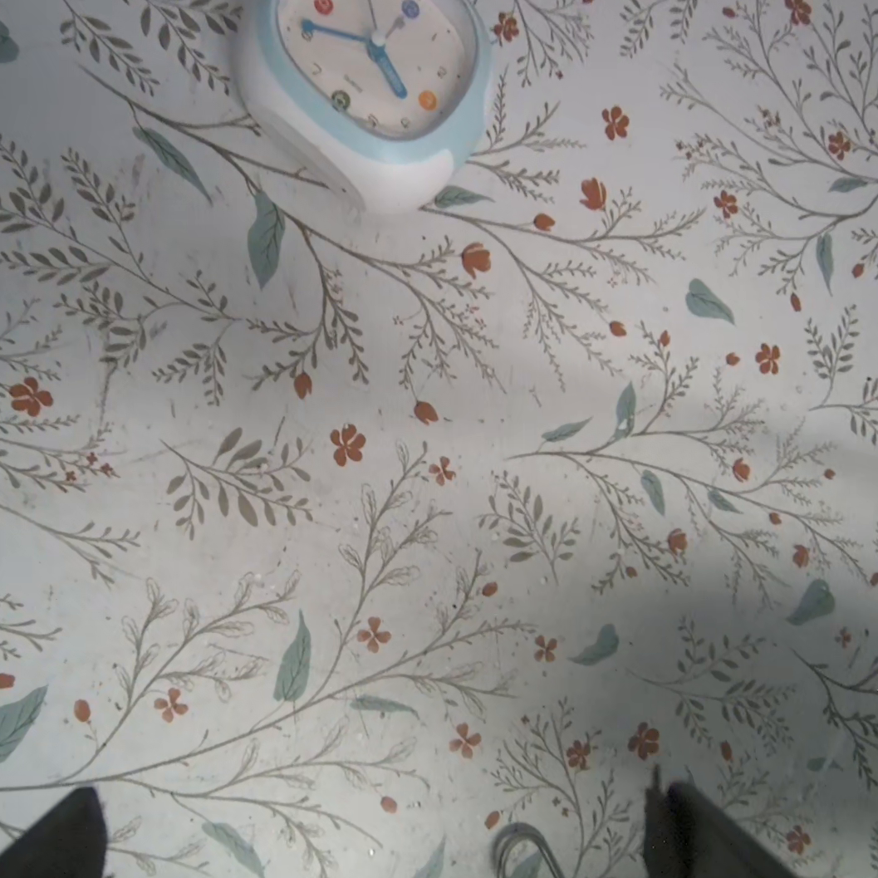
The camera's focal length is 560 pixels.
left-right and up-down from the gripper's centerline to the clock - left by 2 mm, up by 129 mm
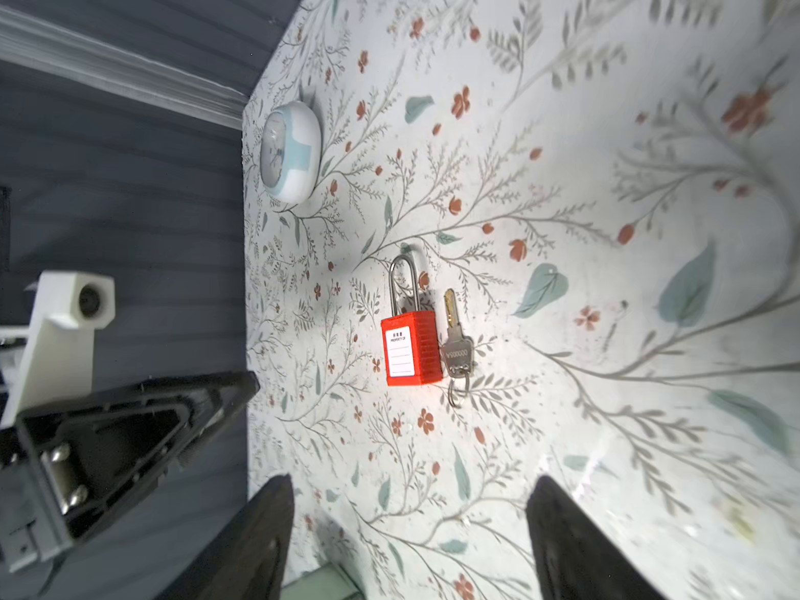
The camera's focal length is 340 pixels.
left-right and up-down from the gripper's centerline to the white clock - left by 117 mm, up by 72 mm
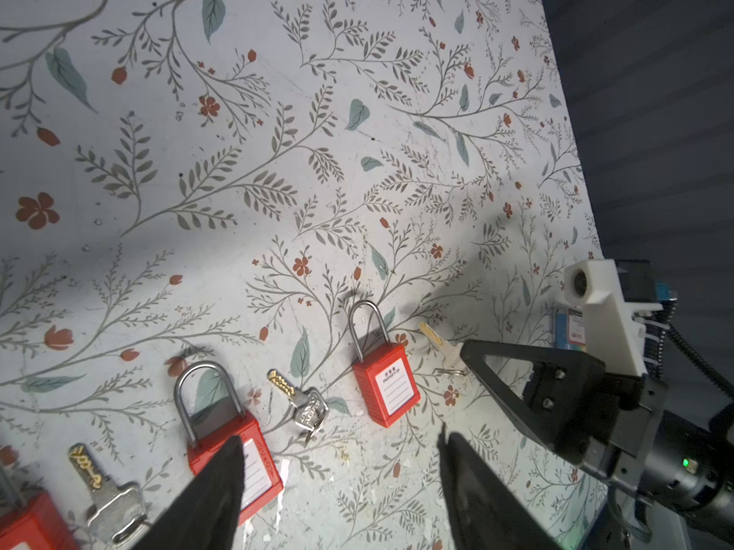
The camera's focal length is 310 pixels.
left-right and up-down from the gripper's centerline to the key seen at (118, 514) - left by 115 mm, down by 86 mm
